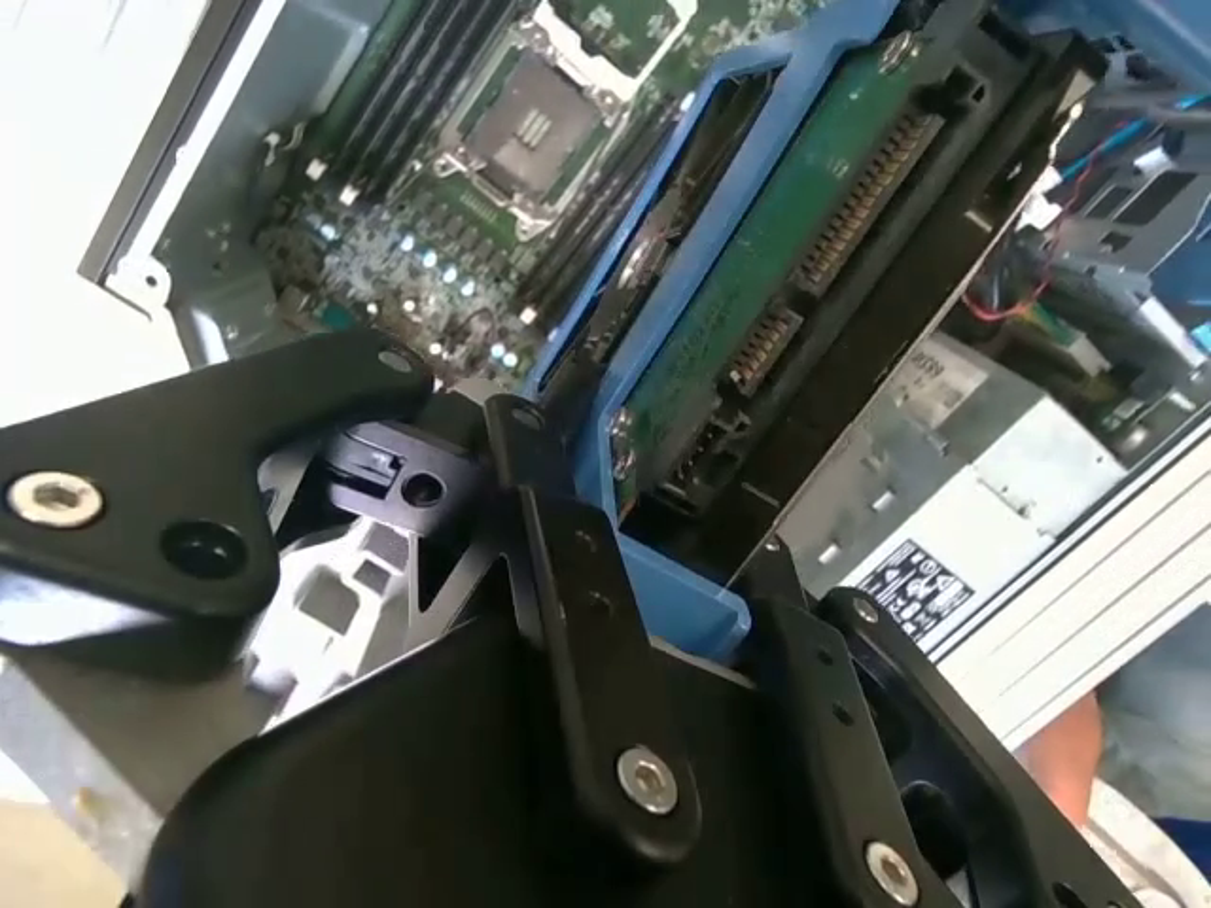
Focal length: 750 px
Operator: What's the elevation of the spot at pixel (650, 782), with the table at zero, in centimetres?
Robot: approximately 25.7 cm
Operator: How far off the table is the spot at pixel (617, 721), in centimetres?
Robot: approximately 25.2 cm
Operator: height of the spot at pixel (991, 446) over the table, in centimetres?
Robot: approximately 0.0 cm
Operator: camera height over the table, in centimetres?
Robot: approximately 30.7 cm
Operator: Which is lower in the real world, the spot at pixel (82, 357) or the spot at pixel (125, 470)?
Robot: the spot at pixel (82, 357)
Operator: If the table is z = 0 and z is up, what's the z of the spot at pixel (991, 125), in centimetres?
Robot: approximately 19.5 cm
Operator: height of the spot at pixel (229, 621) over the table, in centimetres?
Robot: approximately 25.1 cm
